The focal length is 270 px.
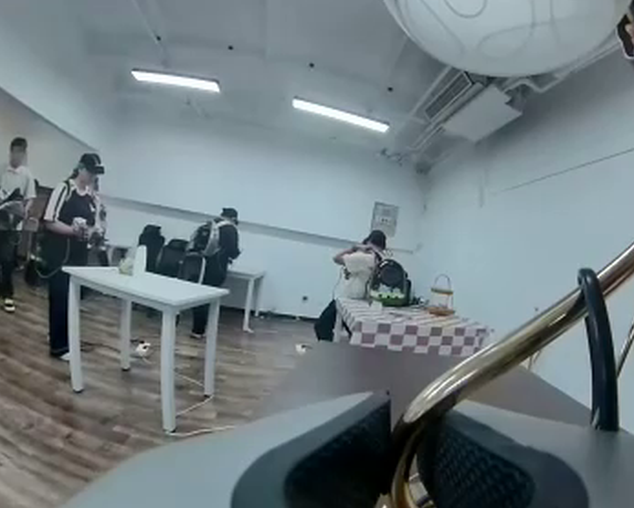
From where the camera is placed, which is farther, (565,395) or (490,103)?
(490,103)

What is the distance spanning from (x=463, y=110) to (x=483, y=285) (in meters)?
1.885

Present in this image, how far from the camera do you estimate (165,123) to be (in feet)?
14.261

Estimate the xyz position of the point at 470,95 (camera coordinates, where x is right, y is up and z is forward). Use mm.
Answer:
(1349, 1526, 2084)

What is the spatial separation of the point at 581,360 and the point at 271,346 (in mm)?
2961

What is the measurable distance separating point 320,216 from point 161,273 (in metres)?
2.535

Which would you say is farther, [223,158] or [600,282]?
[223,158]

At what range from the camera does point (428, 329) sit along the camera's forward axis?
1.525 m

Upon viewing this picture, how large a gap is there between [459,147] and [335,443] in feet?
13.928

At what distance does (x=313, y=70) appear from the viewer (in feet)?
10.327

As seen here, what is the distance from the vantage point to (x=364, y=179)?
4596 millimetres

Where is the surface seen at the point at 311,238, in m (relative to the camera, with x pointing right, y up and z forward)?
(-0.096, 0.253, 4.612)

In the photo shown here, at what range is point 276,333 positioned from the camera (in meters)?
3.645

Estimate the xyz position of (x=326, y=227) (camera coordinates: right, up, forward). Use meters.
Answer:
(0.138, 0.433, 4.566)

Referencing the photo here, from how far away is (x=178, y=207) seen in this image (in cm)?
439.2

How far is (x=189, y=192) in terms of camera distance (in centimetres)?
440.4

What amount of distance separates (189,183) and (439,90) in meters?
3.857

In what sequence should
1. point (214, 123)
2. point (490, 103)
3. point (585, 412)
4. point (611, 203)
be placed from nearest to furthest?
point (585, 412) < point (611, 203) < point (490, 103) < point (214, 123)

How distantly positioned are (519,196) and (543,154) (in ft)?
1.564

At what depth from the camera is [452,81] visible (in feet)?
6.886

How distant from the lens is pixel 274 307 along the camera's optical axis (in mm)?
4545

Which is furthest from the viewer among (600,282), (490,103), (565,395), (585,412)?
(490,103)

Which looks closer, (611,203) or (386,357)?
(386,357)
